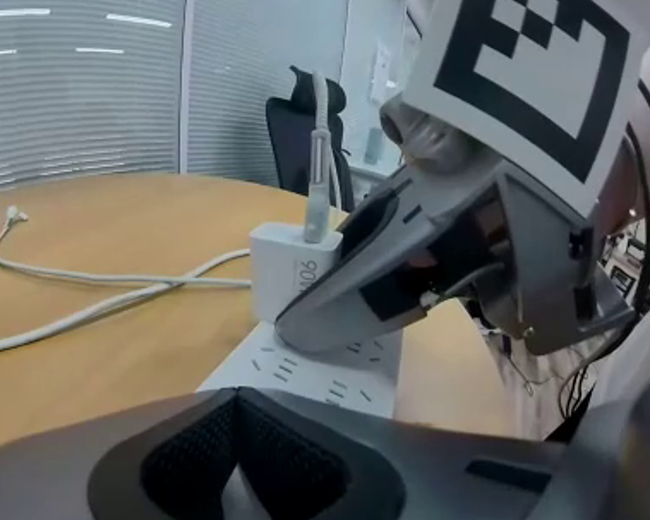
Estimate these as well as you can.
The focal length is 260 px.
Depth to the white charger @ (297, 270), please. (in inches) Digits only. 5.4
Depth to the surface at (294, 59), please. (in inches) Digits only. 42.7
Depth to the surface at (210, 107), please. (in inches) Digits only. 32.2
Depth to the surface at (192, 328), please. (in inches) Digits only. 6.4
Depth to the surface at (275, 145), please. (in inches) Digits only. 36.2
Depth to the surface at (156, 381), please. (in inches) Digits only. 4.5
